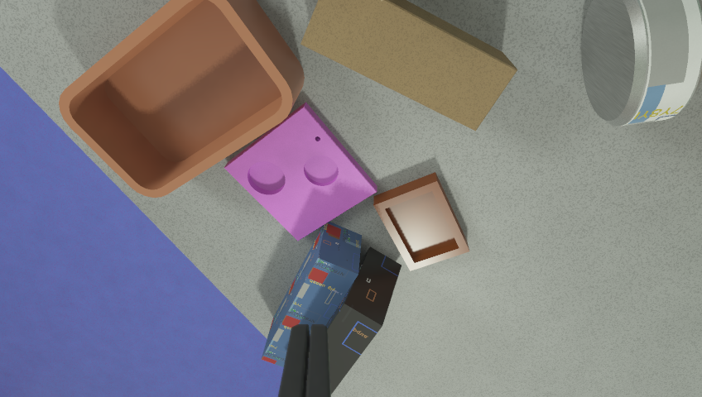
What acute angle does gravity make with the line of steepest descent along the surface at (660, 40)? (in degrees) approx. 68 deg
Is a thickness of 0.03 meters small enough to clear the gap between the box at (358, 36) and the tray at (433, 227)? yes
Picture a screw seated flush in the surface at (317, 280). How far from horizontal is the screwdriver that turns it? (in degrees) approx. 90 deg
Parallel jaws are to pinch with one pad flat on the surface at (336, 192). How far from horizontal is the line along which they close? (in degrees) approx. 90 deg
